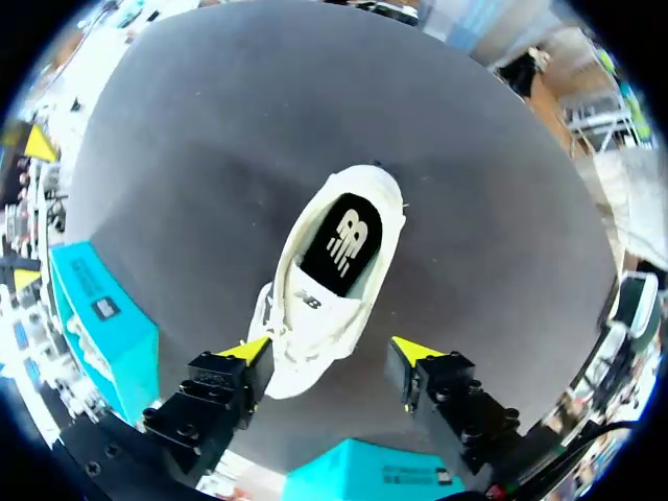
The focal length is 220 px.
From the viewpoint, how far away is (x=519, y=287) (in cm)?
23.3

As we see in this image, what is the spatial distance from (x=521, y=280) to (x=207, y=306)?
1.507 feet

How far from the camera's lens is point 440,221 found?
0.755 feet

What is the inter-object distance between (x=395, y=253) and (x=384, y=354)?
13.6cm

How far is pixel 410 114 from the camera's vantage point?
0.686ft

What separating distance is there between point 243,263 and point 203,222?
8.2 cm

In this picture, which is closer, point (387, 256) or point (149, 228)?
point (387, 256)

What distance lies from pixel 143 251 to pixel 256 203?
243mm

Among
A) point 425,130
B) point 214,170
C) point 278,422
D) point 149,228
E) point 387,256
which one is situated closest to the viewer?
point 387,256

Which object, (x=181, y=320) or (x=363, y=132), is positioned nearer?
(x=363, y=132)

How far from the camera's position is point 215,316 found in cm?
28.1

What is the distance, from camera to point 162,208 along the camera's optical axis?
0.259m

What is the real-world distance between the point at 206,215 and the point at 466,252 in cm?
33.2

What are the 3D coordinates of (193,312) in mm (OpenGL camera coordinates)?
(-214, -88, -285)

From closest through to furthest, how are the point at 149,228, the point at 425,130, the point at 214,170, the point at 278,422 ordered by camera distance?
the point at 425,130 → the point at 214,170 → the point at 149,228 → the point at 278,422

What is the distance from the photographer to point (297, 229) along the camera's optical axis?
6.34 inches

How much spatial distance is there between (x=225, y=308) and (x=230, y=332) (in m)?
0.039

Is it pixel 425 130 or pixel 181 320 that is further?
pixel 181 320

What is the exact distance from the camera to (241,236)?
255mm

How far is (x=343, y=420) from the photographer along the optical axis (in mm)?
298

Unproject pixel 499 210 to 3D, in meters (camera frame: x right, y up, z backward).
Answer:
(0.213, 0.058, -0.219)

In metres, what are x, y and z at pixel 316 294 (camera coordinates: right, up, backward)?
(-0.011, -0.027, -0.149)

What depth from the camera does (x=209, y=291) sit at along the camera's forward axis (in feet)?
0.899
